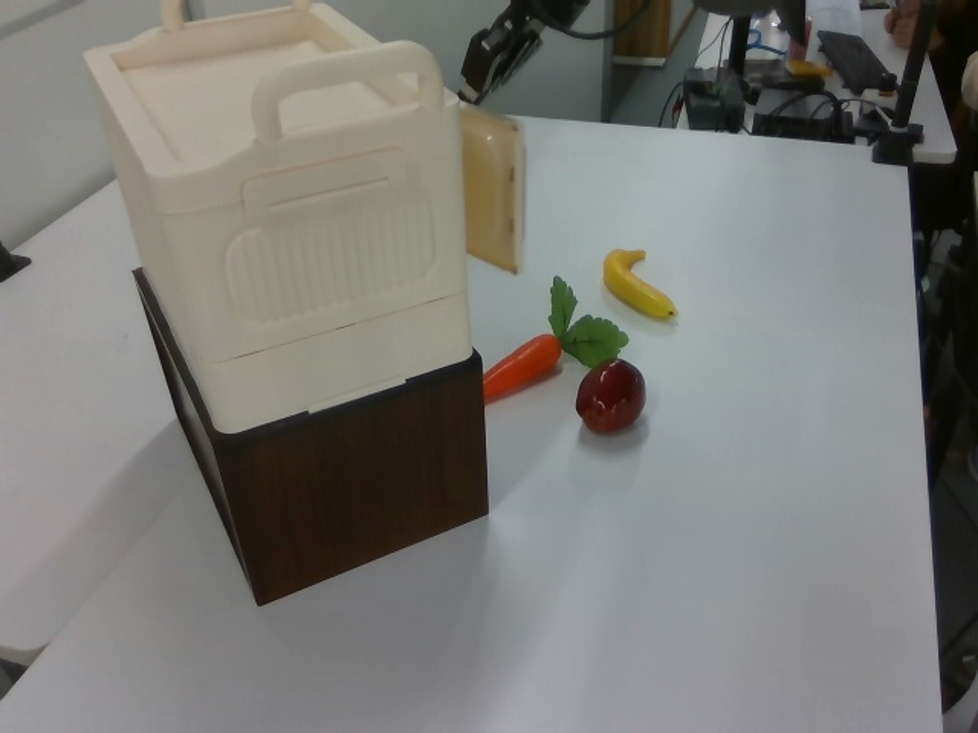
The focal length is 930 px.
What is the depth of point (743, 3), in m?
0.712
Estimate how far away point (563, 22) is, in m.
0.823
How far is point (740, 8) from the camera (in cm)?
71.8
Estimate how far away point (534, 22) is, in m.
0.835
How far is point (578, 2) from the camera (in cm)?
81.2
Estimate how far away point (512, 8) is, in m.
0.816
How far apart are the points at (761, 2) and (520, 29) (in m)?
0.212
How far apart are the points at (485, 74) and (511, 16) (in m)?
0.054
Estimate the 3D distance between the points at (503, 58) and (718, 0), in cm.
21.5
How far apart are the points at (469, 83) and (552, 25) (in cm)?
10.1
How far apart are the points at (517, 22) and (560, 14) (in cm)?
3.8
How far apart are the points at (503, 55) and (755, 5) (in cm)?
23.3
